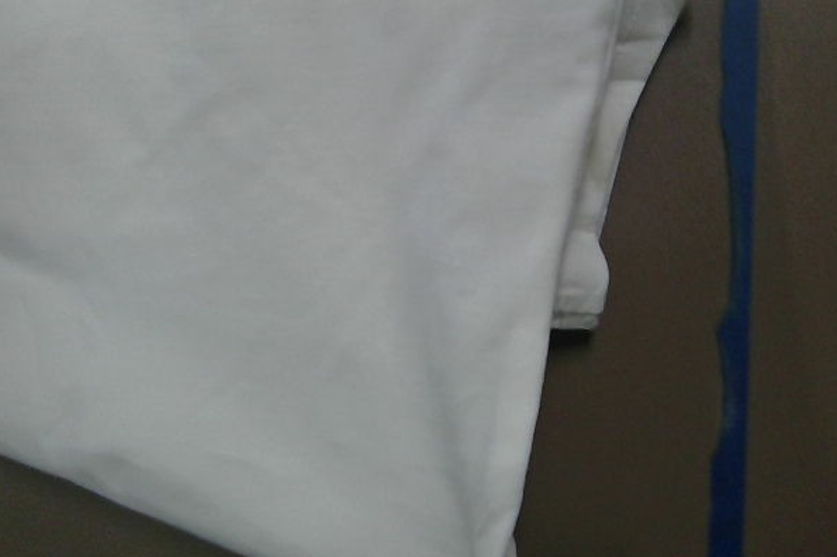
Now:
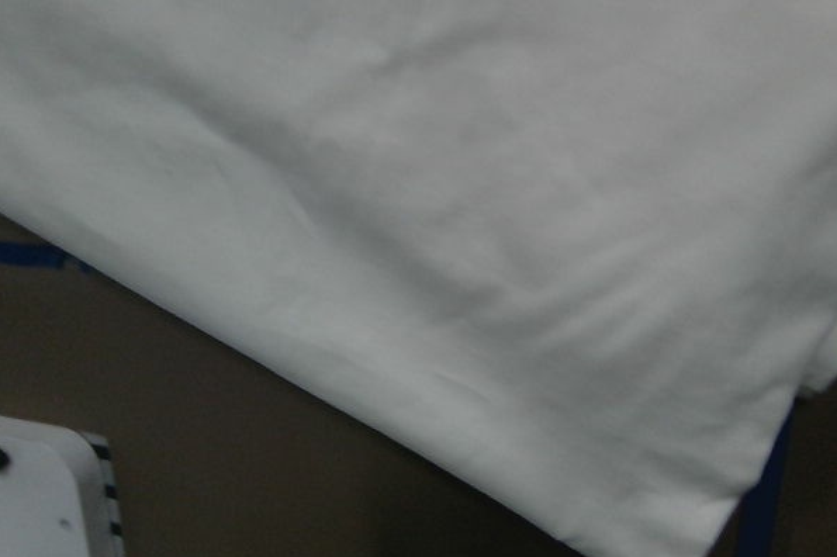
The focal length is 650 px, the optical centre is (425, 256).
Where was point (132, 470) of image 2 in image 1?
out of view
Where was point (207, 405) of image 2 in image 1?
out of view
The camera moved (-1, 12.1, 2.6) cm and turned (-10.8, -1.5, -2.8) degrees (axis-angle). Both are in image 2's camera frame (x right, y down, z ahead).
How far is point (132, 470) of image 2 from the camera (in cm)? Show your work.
In image 1: out of view, so can't triangulate
Estimated depth ≈ 25.0 cm
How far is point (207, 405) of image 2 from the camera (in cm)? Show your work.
In image 1: out of view, so can't triangulate
Estimated depth ≈ 23.5 cm
